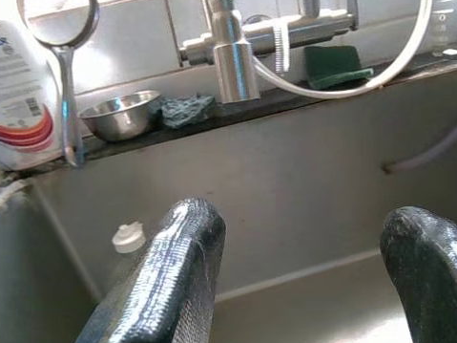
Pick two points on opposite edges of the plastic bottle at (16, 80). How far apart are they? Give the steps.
Real size: about 13.1 cm
Opposite edges: (16, 22), (16, 169)
Apparent size = 169 - 22 = 147 px
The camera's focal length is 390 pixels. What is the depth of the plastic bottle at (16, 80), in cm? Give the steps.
Depth = focal length * real size / apparent size = 390 * 13.1 / 147 = 34.8 cm
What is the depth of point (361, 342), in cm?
41.2
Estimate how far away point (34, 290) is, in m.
0.337
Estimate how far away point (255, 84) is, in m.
0.224
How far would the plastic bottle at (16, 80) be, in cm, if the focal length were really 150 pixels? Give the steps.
Depth = focal length * real size / apparent size = 150 * 13.1 / 147 = 13.4 cm
